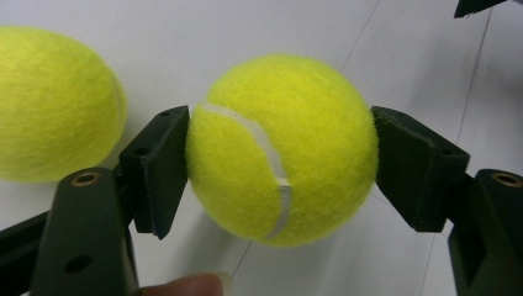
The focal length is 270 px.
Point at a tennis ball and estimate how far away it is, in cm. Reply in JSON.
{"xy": [281, 138], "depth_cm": 6.3}
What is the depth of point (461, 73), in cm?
21.0
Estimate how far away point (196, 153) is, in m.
0.074
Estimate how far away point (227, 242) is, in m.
0.138
